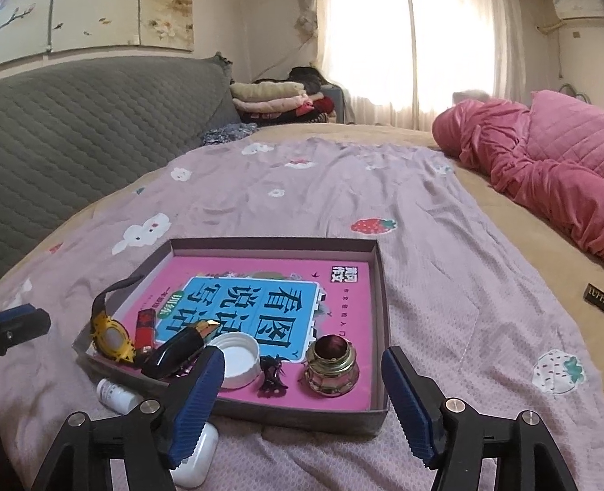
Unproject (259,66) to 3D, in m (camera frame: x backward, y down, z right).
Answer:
(-2.349, -1.824, -0.428)

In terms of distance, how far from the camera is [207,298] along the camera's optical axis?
301mm

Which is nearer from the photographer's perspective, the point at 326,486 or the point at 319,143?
the point at 326,486

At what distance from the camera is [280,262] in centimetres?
35.8

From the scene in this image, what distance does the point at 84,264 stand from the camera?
1.278 ft

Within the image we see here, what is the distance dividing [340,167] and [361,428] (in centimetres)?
64.2

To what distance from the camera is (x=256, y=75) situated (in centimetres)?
235.5

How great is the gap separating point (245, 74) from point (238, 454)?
289.1 centimetres

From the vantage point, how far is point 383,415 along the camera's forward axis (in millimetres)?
144

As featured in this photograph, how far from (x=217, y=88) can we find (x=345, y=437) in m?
1.852

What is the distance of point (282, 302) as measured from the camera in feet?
0.946

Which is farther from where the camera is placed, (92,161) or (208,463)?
(92,161)

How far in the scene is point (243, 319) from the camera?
0.268 m

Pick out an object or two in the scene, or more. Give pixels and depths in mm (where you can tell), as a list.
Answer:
- red lighter (144, 328): 246 mm
- white case (195, 456)
- dark small charm (272, 376): 190 mm
- yellow watch (110, 339): 214 mm
- white lid (238, 358): 214 mm
- white bottle (115, 394): 177 mm

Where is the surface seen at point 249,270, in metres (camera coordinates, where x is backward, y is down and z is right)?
(-0.349, 0.031, -0.067)

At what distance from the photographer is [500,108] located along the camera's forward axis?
0.671 metres

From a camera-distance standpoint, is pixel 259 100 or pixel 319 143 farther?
pixel 259 100

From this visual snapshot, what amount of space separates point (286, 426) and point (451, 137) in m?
1.037
